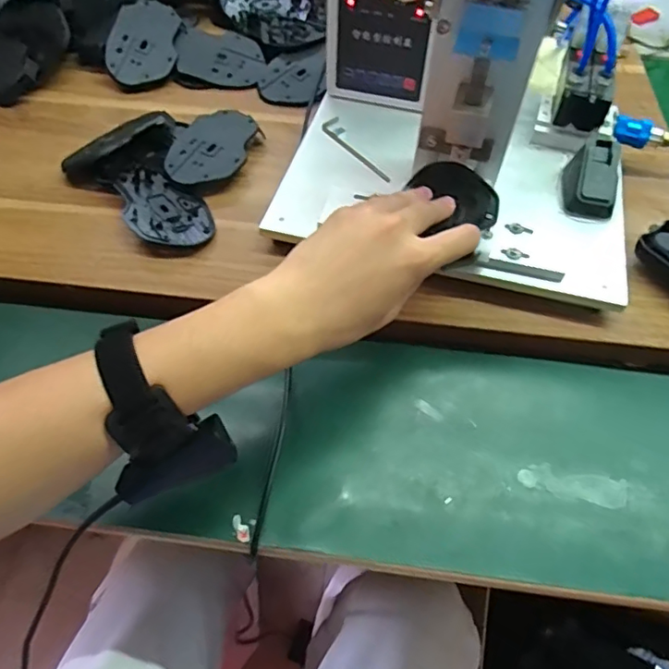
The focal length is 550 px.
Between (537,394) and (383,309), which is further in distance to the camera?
(537,394)

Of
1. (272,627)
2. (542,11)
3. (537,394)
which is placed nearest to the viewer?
(542,11)

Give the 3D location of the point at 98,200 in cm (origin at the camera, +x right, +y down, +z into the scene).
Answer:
(-21.9, -12.5, 51.2)

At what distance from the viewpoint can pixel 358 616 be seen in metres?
0.49

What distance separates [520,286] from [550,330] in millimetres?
42

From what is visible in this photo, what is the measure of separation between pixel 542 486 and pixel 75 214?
18.05 inches

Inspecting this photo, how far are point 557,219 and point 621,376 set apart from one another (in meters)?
0.14

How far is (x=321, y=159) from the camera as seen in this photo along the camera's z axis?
0.52m

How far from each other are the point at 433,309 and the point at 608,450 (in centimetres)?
16.7

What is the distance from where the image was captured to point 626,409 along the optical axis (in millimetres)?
424

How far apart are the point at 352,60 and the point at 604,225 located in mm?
286

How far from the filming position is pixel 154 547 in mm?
533

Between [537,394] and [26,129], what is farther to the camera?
[26,129]

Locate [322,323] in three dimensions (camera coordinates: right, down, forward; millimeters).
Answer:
(-8, -6, 332)

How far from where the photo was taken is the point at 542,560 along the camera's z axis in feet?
1.22

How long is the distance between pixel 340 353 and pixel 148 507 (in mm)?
187

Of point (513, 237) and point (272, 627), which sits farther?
point (272, 627)

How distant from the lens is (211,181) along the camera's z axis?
0.52 meters

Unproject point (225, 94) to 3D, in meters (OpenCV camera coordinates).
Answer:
(-0.125, -0.276, 0.634)

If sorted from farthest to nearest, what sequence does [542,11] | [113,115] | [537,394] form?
[113,115], [537,394], [542,11]

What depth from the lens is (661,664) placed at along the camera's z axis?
2.262 ft

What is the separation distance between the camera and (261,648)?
0.94 meters

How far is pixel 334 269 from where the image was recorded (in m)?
0.33
